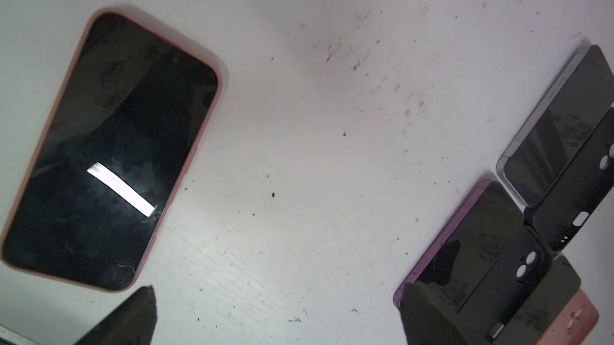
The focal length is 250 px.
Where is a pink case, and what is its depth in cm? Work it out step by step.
Pixel: (479, 189)
Opposite edges: (394, 303), (488, 178)
Size in the image = √((488 − 394)² + (303 − 178)²) = 156 px
Actual size ≈ 14.1 cm
Depth = focal length × actual size / size in the image = 250 × 14.1 / 156 = 22.6 cm
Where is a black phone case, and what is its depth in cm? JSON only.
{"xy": [580, 189], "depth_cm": 28.3}
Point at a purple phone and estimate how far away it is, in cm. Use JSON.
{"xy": [485, 223], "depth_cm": 24.2}
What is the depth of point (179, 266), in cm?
17.8
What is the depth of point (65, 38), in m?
0.137
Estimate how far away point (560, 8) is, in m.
0.234
